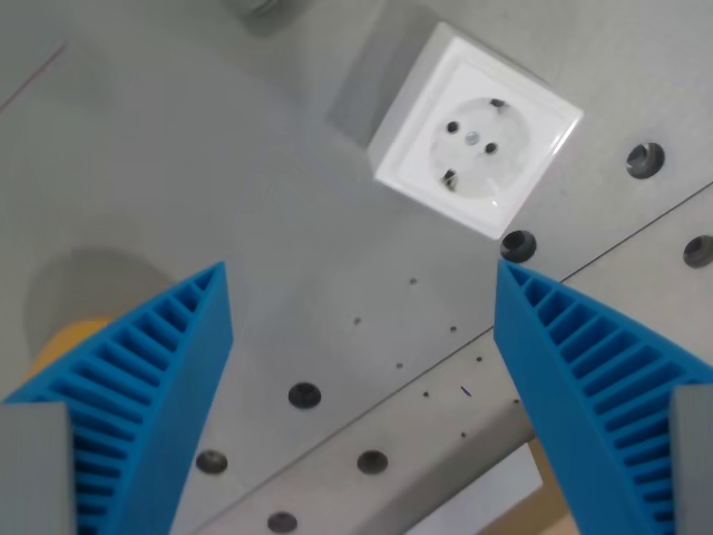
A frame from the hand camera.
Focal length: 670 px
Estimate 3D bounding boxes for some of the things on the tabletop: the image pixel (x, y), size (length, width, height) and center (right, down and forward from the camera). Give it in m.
1. white power socket: [468, 135]; [0.062, 0.061, 0.051]; [0.046, -0.059, 0.288] m

